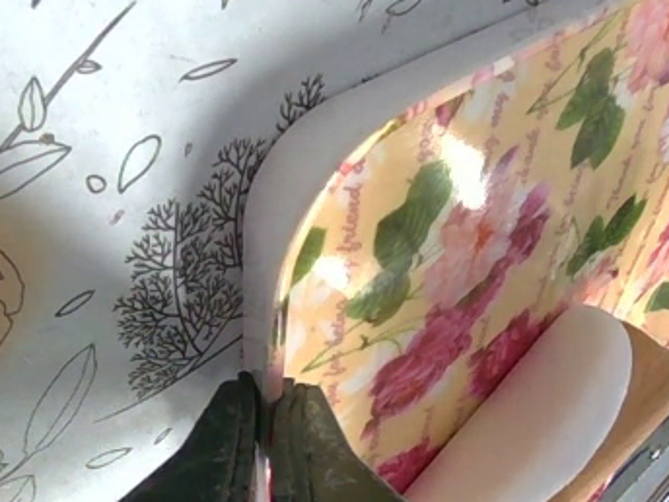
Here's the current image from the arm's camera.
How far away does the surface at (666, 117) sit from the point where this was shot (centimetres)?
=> Somewhere near 23.4 cm.
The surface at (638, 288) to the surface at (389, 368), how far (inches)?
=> I get 6.3 in.
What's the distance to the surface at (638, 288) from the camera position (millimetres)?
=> Its depth is about 312 mm.
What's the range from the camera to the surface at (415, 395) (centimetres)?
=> Roughly 20.8 cm from the viewpoint.
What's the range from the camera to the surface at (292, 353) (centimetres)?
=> The camera is 15.5 cm from the surface at (292, 353).
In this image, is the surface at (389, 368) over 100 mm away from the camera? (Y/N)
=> Y.
